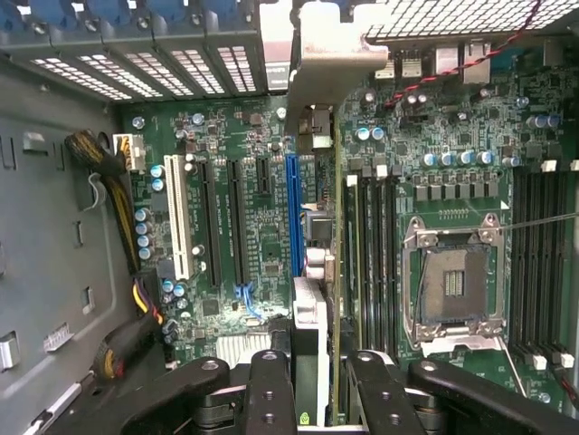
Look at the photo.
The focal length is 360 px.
<question>how far apart the motherboard located at (226, 273) and point (430, 100)
I need it in centimetres. Number only.</question>
<answer>19.0</answer>
<question>Measure how far point (80, 83) and the gpu located at (312, 325) are from each other. I need it in centimetres. Number only.</question>
<answer>17.3</answer>
<question>What's the depth to the motherboard located at (226, 273)? I need it in centimetres. Number only.</question>
<answer>26.1</answer>
<question>the gpu located at (312, 325) or point (167, 163) nearer to camera</question>
<answer>gpu located at (312, 325)</answer>
<question>Point (33, 401) vs point (260, 300): is the first one farther from the camera? (Y/N)</question>
<answer>N</answer>
